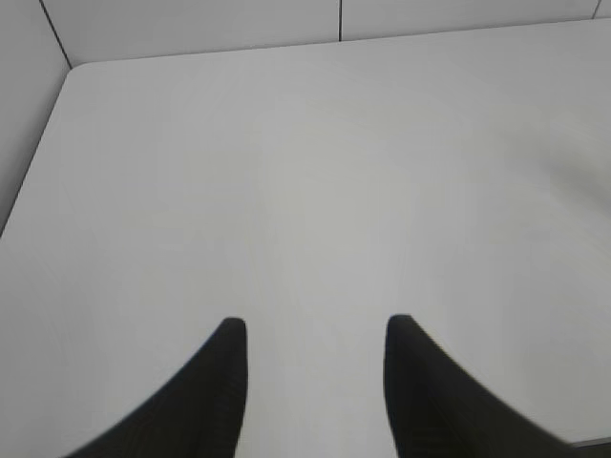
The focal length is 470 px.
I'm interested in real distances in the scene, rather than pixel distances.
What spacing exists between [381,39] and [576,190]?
0.366 meters

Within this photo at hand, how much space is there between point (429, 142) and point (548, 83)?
20.3 centimetres

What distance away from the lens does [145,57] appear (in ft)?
2.329

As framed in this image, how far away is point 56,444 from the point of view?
1.147ft

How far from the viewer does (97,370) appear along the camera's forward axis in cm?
38.6

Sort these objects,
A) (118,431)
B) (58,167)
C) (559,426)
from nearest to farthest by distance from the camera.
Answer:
(118,431), (559,426), (58,167)

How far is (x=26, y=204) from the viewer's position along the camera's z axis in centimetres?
51.8

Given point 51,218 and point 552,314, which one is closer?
point 552,314

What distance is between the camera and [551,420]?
13.46 inches

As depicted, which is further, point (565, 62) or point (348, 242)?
point (565, 62)

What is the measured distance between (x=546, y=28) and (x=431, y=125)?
0.988ft

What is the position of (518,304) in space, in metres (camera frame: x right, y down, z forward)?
(0.182, 0.078, 0.405)

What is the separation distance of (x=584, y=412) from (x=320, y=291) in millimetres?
219

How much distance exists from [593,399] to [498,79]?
42.3cm

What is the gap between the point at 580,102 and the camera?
0.585 m

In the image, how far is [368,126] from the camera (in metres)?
0.577

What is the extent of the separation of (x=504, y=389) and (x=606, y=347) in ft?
0.309

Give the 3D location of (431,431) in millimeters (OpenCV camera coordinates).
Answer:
(24, 41, 89)

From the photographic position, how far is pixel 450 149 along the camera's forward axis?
54.2 centimetres

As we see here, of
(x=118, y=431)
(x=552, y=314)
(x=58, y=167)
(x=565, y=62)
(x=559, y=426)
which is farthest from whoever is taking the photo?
(x=565, y=62)

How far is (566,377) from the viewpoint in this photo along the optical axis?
1.187 ft

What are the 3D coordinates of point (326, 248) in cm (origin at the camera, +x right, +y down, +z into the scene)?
(2.1, 3.4, 45.6)

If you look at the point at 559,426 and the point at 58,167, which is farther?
the point at 58,167
